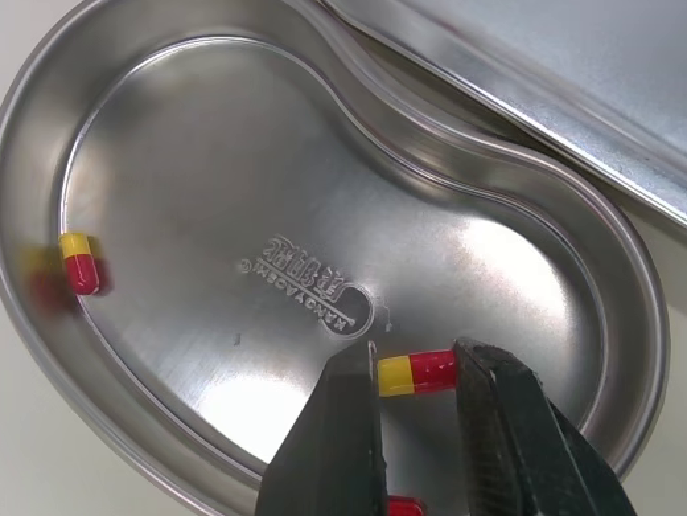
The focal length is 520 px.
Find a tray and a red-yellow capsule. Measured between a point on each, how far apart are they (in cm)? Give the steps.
Tray: at (279, 208), depth ≈ 15.1 cm
Red-yellow capsule: at (82, 273), depth ≈ 14.2 cm
Difference across the image ≈ 5.7 cm
Depth difference = 15.1 - 14.2 = 0.9 cm
Distance = √(difference across the image² + depth difference²) = √(5.7² + 0.9²) = 5.8 cm
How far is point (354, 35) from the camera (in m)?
0.133
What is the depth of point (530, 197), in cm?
13.6
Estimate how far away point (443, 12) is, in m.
0.156
